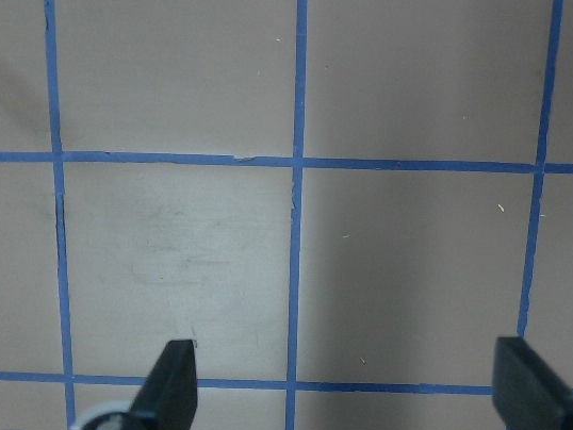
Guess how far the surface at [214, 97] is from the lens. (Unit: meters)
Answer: 0.486
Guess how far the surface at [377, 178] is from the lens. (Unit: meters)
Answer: 0.490
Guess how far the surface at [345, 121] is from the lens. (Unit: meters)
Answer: 0.483
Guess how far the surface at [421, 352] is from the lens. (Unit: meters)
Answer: 0.513
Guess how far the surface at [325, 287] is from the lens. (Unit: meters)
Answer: 0.508
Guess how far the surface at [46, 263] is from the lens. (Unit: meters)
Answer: 0.519
